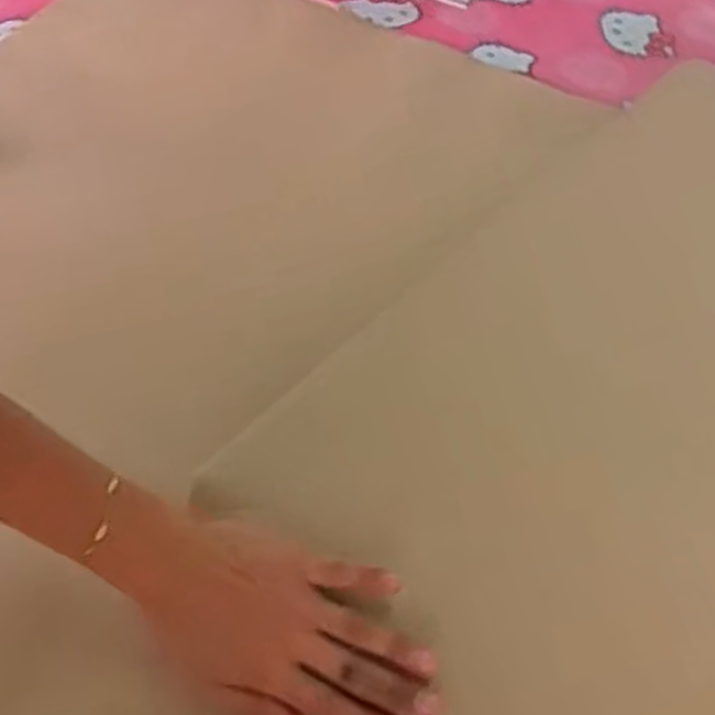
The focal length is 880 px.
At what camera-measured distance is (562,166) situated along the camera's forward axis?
778 millimetres

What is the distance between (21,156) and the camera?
2.592ft

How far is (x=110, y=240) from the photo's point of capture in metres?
0.77

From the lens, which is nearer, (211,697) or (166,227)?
(211,697)

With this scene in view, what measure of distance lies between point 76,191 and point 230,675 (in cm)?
47.3

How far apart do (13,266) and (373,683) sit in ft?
1.52

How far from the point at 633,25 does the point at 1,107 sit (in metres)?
0.68

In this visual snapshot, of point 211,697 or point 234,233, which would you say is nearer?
point 211,697

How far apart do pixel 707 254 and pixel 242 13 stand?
53.7 centimetres

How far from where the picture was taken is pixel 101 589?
54.6 centimetres

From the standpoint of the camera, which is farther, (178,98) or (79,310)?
(178,98)

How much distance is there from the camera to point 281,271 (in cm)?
76.6

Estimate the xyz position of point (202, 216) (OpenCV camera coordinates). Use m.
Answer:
(-0.143, -0.130, 0.791)

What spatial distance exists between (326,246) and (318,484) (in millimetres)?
269

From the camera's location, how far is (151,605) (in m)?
0.50

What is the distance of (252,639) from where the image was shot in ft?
1.66

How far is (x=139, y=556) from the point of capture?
1.629 feet

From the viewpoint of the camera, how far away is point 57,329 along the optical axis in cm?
70.8

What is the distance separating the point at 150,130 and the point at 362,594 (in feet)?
1.69

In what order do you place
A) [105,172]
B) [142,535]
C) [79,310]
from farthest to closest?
1. [105,172]
2. [79,310]
3. [142,535]

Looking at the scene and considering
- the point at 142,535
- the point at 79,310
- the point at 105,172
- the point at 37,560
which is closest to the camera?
the point at 142,535

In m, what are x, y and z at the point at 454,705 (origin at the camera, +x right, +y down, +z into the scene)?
(0.054, 0.204, 0.547)

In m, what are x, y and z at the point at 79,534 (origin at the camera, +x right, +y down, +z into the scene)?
(-0.153, 0.097, 0.476)
